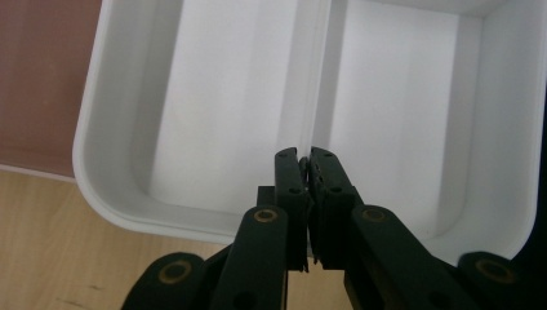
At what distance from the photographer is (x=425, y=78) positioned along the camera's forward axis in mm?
183

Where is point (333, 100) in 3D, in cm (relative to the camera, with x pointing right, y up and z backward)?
(4.0, 3.5, -18.1)

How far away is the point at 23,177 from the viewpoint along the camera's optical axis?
0.30 metres

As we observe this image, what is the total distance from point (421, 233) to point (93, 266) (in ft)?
0.99

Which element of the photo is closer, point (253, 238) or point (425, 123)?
point (253, 238)

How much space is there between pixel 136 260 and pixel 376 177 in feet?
0.80

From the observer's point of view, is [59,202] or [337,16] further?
[59,202]

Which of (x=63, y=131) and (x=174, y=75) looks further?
(x=63, y=131)

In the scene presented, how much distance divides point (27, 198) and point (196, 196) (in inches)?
9.74

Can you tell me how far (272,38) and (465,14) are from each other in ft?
0.42

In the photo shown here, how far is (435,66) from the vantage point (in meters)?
0.18

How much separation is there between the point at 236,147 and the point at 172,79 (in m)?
0.06

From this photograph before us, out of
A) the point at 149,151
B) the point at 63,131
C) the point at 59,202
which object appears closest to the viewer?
the point at 149,151

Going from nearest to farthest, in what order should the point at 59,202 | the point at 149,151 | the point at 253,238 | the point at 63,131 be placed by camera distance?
the point at 253,238, the point at 149,151, the point at 63,131, the point at 59,202

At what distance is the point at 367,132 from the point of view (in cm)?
18.0

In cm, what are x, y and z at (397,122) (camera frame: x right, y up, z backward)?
(8.2, 2.1, -18.1)

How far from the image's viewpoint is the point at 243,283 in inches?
2.04

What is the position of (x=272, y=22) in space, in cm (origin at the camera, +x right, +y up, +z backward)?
(0.0, 8.6, -18.1)

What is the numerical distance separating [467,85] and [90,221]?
0.35m

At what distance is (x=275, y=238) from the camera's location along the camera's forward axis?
6.4cm

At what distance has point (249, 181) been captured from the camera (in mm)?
175

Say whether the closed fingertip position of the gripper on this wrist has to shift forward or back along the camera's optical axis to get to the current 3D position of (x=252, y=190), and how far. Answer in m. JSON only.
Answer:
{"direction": "forward", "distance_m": 0.062}

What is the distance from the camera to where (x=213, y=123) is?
17.8 centimetres

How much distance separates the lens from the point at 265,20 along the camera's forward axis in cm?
18.1

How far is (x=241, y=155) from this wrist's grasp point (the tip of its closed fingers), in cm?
7.1

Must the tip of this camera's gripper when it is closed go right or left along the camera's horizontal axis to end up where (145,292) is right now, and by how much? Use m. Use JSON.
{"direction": "left", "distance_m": 0.034}

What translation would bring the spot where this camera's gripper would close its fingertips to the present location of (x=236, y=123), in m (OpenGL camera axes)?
(-0.033, 0.026, -0.065)
